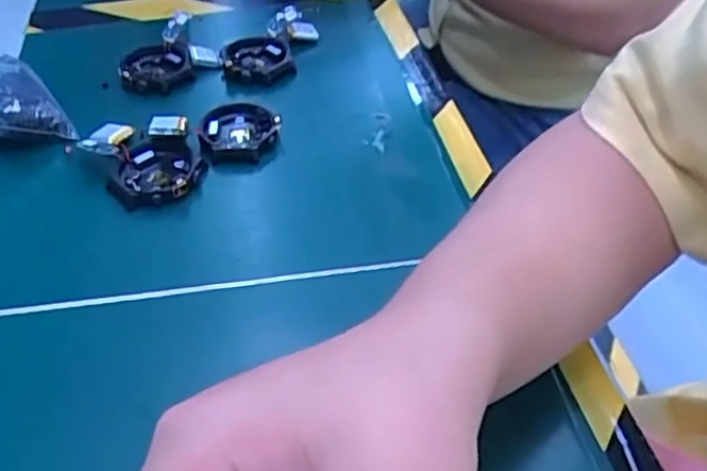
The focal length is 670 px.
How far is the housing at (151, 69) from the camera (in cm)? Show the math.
Edge pixels: (118, 69), (194, 69)
Physical size ≈ 5.4 cm
Size in pixels = 194 - 118 = 76 px
Depth = focal length * physical size / size in pixels = 670 * 5.4 / 76 = 47.6 cm
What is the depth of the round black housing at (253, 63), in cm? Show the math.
Edge pixels: (221, 60), (294, 60)
Physical size ≈ 5.1 cm
Size in pixels = 294 - 221 = 73 px
Depth = focal length * physical size / size in pixels = 670 * 5.1 / 73 = 46.8 cm
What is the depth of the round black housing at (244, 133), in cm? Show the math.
Edge pixels: (197, 133), (279, 133)
Physical size ≈ 5.1 cm
Size in pixels = 279 - 197 = 82 px
Depth = focal length * physical size / size in pixels = 670 * 5.1 / 82 = 41.7 cm
